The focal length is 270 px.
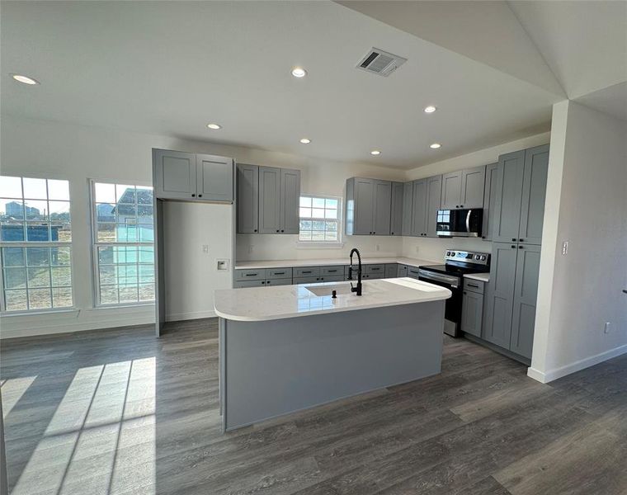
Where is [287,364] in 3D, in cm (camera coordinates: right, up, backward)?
(-20, -91, -207)

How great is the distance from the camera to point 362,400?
2.31m

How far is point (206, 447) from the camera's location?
1805mm

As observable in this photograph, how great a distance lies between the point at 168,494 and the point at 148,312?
297 centimetres

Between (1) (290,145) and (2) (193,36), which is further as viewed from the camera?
(1) (290,145)

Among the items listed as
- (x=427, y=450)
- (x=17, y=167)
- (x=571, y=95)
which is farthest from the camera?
(x=17, y=167)

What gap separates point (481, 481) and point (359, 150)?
12.8 ft

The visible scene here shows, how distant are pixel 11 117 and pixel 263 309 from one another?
4034mm

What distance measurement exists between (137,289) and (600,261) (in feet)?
19.1

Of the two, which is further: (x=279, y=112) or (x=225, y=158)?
(x=225, y=158)

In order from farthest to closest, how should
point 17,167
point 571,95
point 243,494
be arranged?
1. point 17,167
2. point 571,95
3. point 243,494

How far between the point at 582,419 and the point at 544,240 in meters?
1.54

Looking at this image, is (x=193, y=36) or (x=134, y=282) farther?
(x=134, y=282)

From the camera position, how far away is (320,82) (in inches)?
88.4

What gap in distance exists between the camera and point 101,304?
372cm

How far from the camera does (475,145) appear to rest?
3805 millimetres

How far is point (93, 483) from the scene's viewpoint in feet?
5.08

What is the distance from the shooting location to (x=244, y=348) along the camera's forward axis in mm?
1926

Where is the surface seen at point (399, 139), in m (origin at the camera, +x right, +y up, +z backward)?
(1.18, 1.47, -3.62)

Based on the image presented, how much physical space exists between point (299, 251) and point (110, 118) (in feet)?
10.2

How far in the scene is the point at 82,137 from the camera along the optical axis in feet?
11.4

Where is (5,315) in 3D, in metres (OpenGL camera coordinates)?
(-3.82, -0.84, -3.30)

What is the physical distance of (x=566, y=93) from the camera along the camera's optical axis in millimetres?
2377
